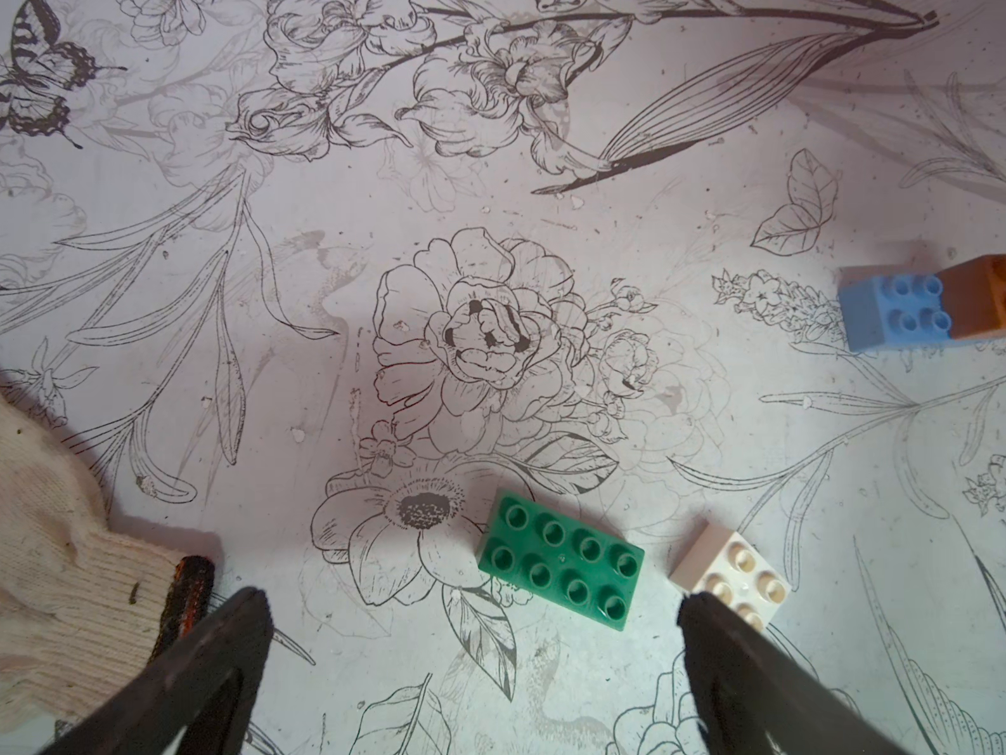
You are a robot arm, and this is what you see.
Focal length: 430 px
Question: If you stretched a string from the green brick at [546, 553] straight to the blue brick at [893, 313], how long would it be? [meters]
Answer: Roughly 0.197 m.

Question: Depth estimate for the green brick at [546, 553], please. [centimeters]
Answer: Roughly 17.7 cm.

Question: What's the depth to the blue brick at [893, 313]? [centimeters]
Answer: Roughly 20.3 cm.

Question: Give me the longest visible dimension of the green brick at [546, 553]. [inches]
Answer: Roughly 2.5 in.

